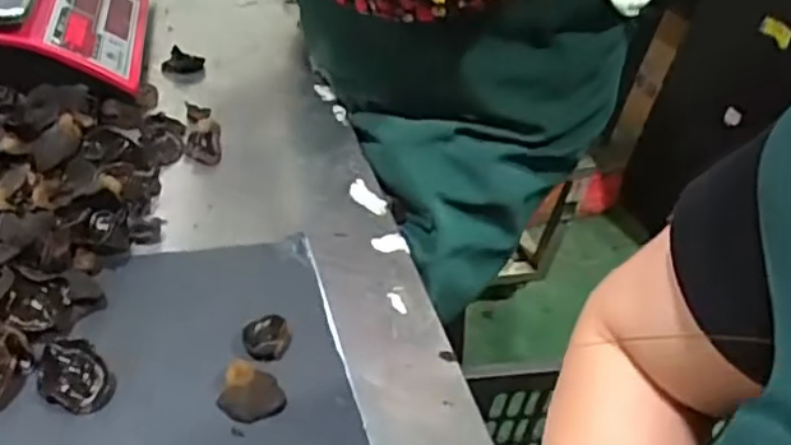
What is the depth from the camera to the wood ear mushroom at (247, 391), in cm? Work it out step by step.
Opposite edges: (216, 400), (287, 400)
Actual span across the view ~ 4.4 cm
Apparent span = 287 - 216 = 71 px
Focal length ~ 760 px
Depth = focal length * actual span / apparent span = 760 * 4.4 / 71 = 47.1 cm
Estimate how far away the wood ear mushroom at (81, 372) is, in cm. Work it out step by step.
Opposite edges: (36, 382), (116, 382)
Actual span across the view ~ 5.0 cm
Apparent span = 116 - 36 = 80 px
Depth = focal length * actual span / apparent span = 760 * 5.0 / 80 = 47.5 cm
